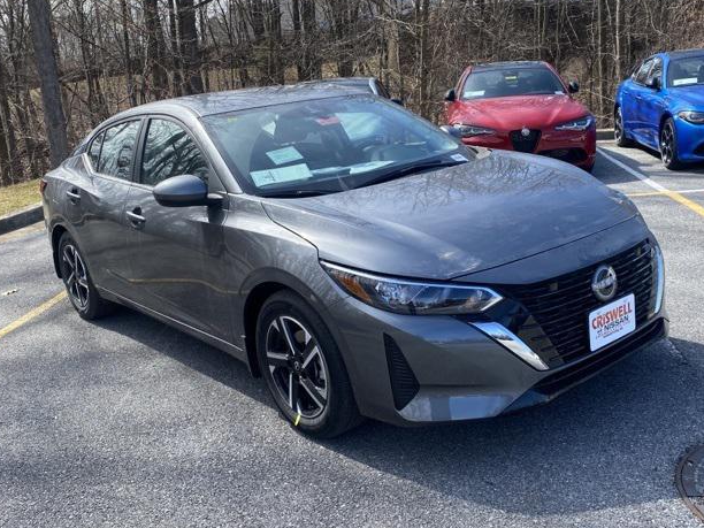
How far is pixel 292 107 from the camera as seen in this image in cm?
464

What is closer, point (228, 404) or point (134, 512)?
point (134, 512)

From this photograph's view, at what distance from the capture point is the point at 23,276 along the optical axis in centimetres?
752

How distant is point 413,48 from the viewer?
16392 millimetres

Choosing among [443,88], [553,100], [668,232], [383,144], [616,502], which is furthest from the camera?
[443,88]

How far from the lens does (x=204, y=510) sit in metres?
3.27

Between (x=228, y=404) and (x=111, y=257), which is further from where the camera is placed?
(x=111, y=257)

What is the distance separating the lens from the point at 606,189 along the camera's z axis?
3994mm

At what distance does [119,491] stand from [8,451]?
0.88 m

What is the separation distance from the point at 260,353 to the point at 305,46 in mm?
16708

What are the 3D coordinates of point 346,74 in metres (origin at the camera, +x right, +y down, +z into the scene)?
(-0.13, -4.59, 18.99)

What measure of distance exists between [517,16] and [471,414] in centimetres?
2102

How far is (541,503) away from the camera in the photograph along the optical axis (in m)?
3.05

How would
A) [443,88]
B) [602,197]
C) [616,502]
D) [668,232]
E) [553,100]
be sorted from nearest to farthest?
[616,502] → [602,197] → [668,232] → [553,100] → [443,88]

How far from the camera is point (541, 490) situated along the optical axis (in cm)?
313

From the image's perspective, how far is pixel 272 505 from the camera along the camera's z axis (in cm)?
325

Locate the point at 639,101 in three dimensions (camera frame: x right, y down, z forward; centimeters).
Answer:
(396, -224, 1082)

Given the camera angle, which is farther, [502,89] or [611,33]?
[611,33]

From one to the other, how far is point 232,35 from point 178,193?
18.2m

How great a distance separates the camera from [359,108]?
4862 millimetres

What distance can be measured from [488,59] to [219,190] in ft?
51.4

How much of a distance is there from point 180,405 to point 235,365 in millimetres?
552

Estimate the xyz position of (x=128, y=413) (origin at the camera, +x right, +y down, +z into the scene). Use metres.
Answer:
(-1.22, 0.81, 4.29)
